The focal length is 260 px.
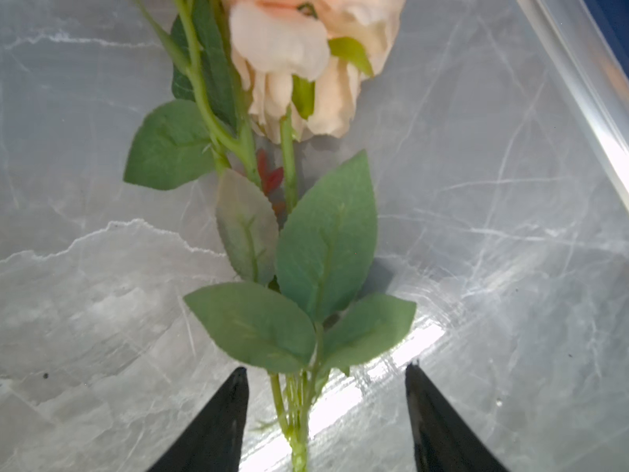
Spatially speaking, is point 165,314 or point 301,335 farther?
point 165,314

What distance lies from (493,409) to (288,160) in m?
0.15

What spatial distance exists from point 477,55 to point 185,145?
12.4 centimetres

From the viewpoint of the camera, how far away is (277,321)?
0.09 m

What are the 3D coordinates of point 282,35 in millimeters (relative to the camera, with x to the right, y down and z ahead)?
(-9, -51, 72)

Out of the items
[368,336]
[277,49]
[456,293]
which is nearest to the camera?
[277,49]

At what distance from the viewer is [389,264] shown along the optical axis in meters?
0.12

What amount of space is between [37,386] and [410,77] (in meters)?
0.22

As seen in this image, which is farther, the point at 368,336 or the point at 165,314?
the point at 165,314

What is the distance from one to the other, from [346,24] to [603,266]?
0.15 meters

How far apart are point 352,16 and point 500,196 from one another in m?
0.09

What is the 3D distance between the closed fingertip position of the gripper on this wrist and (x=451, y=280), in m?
0.07

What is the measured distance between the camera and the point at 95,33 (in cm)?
11.4

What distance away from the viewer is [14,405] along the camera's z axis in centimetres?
13.4

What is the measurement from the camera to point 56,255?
0.12m

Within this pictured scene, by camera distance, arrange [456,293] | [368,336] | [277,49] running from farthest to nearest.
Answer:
[456,293] → [368,336] → [277,49]

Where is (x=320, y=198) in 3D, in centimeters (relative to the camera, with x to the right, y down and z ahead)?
(0.2, -1.1, 8.5)

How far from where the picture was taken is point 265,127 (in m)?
0.09

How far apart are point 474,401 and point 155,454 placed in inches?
6.18

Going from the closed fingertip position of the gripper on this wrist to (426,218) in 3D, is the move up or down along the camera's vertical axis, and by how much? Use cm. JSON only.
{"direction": "up", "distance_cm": 5.6}

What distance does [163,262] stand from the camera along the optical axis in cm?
12.3

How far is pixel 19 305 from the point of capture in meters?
0.13

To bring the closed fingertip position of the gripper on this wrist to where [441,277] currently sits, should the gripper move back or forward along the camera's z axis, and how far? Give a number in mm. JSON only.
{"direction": "forward", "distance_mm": 24}

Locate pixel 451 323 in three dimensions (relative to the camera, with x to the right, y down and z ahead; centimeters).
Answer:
(6.5, 3.8, 12.2)

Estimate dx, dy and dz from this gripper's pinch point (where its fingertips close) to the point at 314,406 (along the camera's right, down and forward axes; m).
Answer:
(-0.005, 0.027, 0.033)

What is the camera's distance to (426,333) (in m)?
0.12
